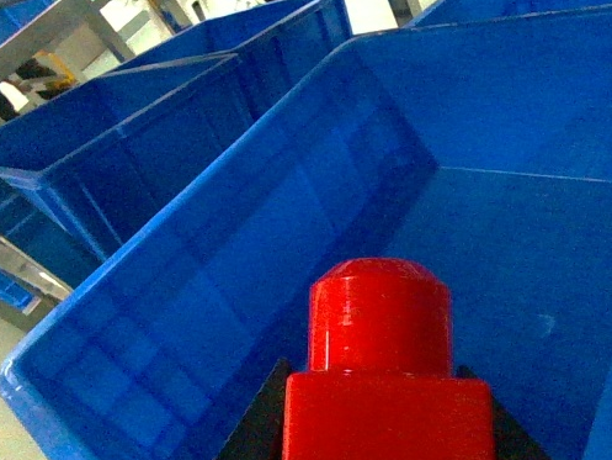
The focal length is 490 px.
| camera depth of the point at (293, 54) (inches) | 34.4 |
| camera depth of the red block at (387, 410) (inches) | 2.8 |
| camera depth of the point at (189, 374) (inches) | 15.8 |
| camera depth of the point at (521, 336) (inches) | 14.2 |
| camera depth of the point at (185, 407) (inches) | 15.7 |
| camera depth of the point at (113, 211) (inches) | 25.4 |
